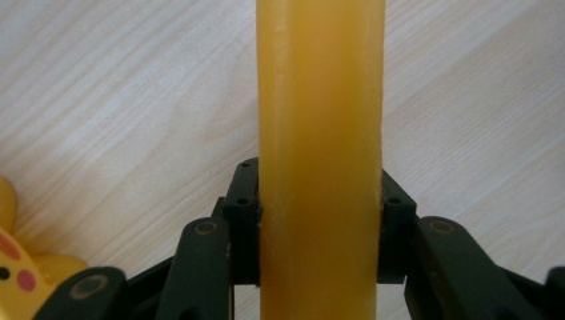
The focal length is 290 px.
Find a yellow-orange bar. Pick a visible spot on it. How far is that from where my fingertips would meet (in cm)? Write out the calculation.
Where the fingertips would meet: at (307, 179), depth ≈ 11.4 cm
Yellow-orange bar: at (319, 35), depth ≈ 6.5 cm
Ahead = object depth - fingertip depth = 6.5 - 11.4 = -4.9 cm
Right of the fingertips ≈ -0.1 cm
Down from the fingertips ≈ -3.6 cm
Distance = √(ahead² + right² + down²) = √((-4.9)² + (-0.1)² + (-3.6)²) = 6.1 cm
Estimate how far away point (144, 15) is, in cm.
14.6
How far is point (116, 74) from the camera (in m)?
0.15
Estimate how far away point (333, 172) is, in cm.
6.9
